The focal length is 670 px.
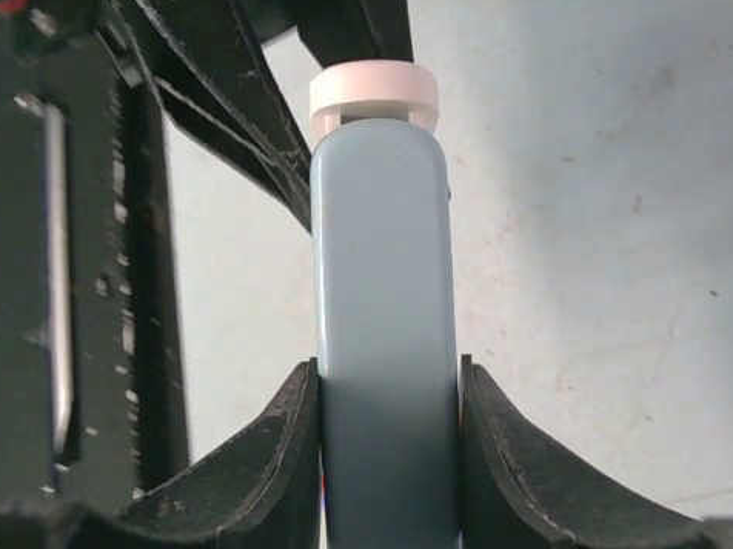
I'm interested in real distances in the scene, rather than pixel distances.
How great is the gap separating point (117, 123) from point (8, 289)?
12.6cm

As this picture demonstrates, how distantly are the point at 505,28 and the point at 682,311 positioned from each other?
15.9 centimetres

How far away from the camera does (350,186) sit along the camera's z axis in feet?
0.438

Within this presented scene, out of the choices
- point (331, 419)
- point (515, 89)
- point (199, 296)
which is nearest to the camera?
point (331, 419)

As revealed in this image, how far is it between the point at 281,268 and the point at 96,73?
0.670 ft

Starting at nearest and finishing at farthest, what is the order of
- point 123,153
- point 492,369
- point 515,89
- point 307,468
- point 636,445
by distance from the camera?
point 307,468, point 636,445, point 492,369, point 515,89, point 123,153

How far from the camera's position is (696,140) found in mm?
272

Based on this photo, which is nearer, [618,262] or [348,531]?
[348,531]

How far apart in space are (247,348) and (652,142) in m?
0.218

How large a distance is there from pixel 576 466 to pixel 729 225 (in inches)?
8.47

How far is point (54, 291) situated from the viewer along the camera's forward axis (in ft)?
1.352

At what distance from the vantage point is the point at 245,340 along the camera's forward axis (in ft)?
1.145

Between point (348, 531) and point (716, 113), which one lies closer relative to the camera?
point (348, 531)

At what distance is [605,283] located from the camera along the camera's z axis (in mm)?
275

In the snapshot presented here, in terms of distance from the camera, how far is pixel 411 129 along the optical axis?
0.442ft

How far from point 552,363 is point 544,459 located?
0.649ft

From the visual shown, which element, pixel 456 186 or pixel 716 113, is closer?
pixel 716 113

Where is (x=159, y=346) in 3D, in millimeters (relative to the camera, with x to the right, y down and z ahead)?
(-116, 41, 379)

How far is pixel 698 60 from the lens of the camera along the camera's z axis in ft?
0.915

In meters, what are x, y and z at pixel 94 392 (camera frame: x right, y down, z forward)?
(-0.154, 0.068, 0.383)

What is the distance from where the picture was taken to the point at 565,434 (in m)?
0.269

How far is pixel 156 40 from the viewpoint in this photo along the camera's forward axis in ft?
0.610

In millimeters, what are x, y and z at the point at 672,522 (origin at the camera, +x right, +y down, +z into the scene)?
(31, 25, 64)
